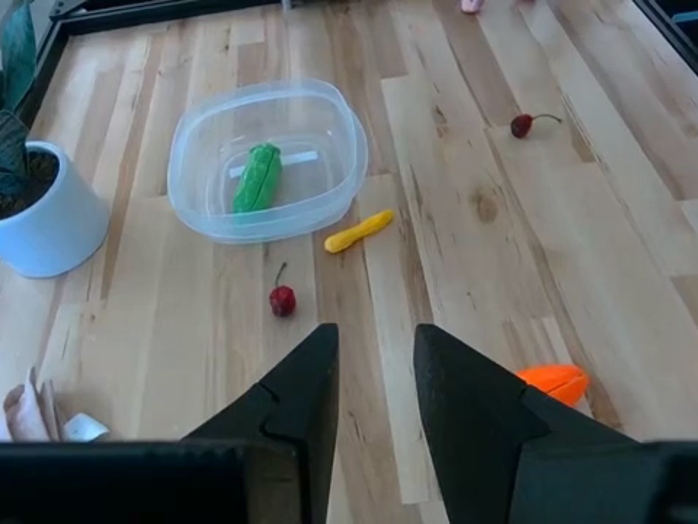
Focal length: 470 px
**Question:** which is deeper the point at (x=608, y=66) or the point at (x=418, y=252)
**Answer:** point at (x=608, y=66)

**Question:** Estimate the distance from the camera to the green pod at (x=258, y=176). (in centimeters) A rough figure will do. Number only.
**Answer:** 43

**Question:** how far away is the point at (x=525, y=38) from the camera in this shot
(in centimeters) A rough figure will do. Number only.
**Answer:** 55

